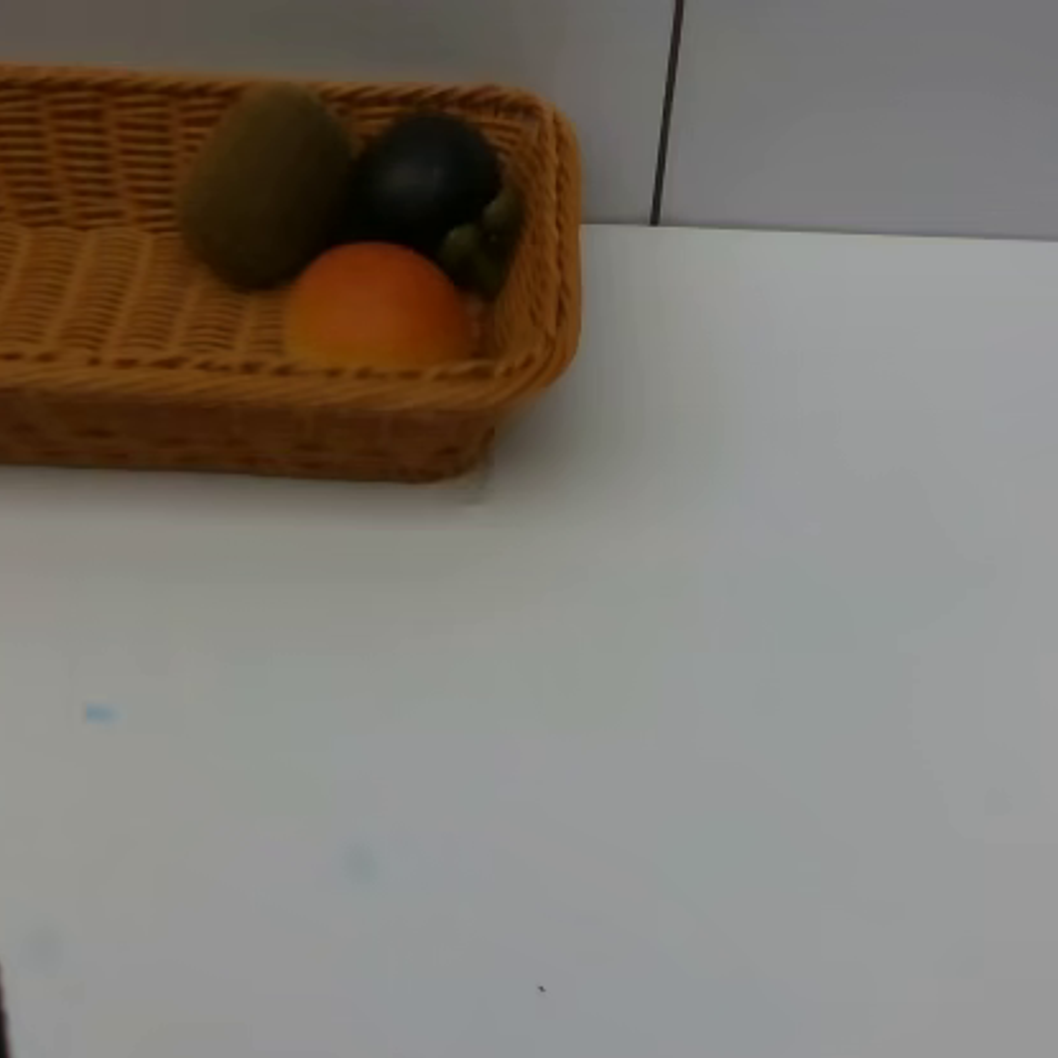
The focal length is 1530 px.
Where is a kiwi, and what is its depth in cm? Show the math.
Position in the image: (266, 192)
Edges: (209, 267), (328, 108)
Size in pixels = sqrt((328 - 209)**2 + (267 - 108)**2) = 199 px
Real size ~ 8.5 cm
Depth = focal length * real size / size in pixels = 1530 * 8.5 / 199 = 65.4 cm
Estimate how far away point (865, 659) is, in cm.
54.7
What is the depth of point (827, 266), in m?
0.717
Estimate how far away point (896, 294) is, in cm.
70.2
